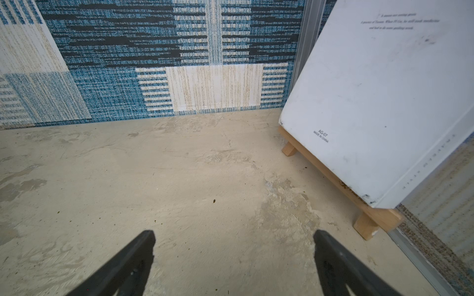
Which side would I find the pale wooden stand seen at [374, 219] on relative to my fingers, left or right? Tell me briefly.
Confirmed: right.
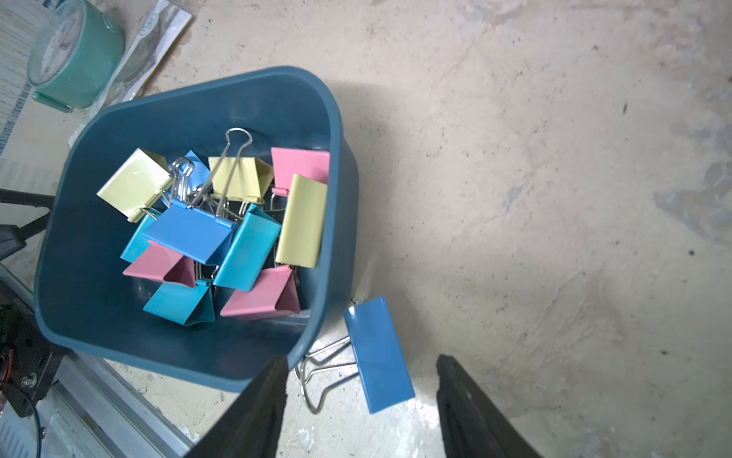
Which side would I find the pink binder clip seen at [270, 301] on relative to my fingers, left or right? Tell me briefly.
Confirmed: left.
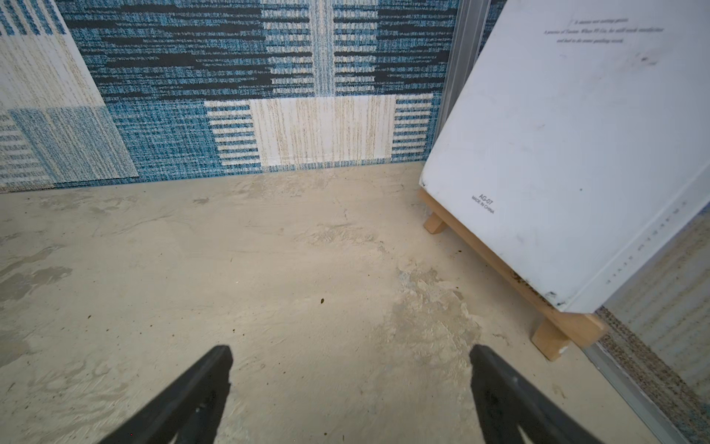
Which side would I find the pale wooden stand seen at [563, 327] on relative to my fingers, left or right? Tell me briefly.
Confirmed: right.
